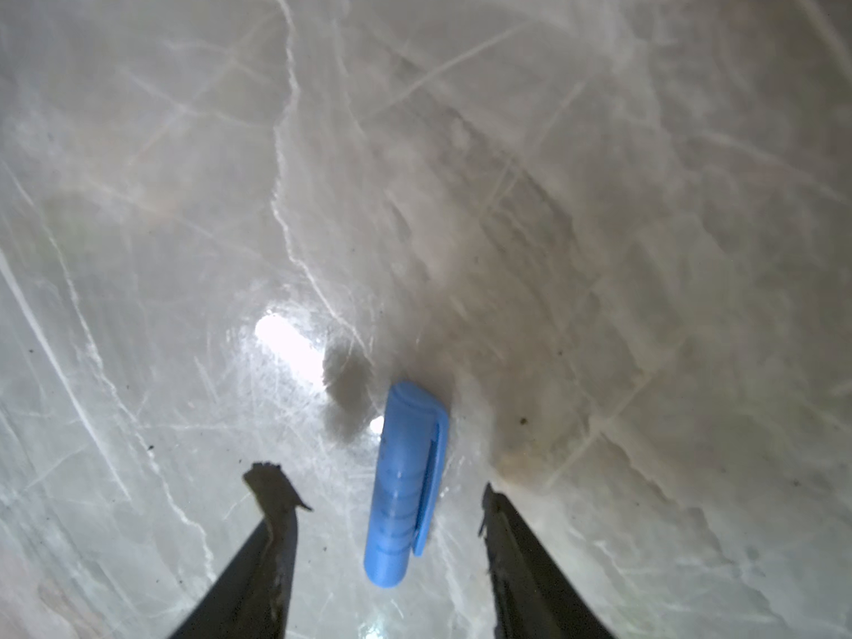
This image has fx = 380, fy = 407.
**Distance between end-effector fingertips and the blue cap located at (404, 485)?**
~9 mm

